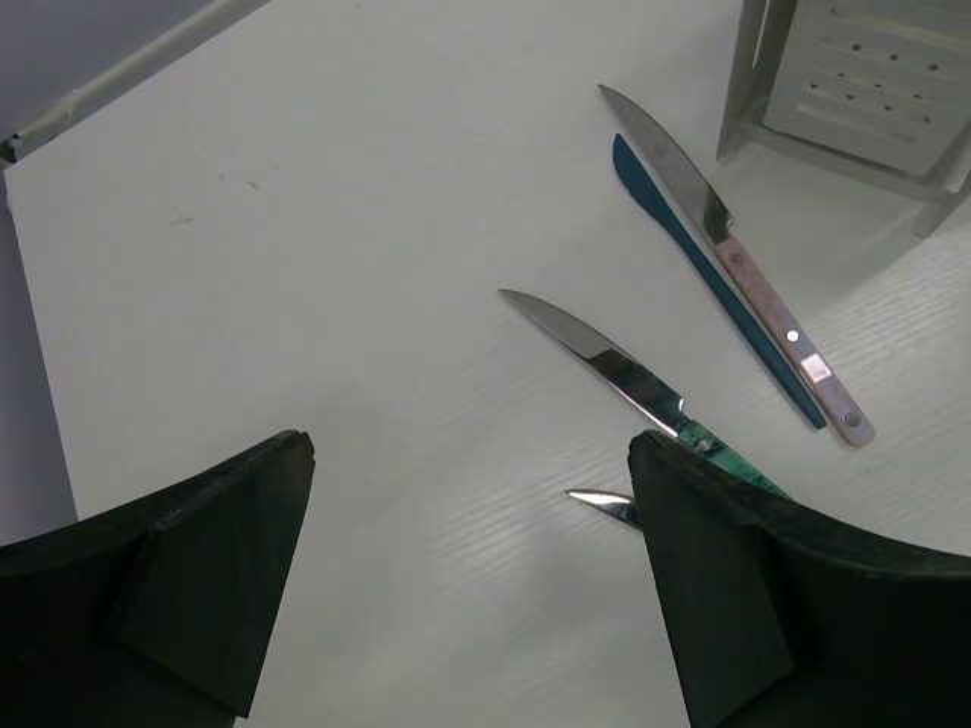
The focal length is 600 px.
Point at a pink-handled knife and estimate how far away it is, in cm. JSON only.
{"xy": [700, 200], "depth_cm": 30.8}
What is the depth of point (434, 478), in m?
0.311
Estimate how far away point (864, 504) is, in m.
0.260
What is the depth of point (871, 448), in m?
0.264
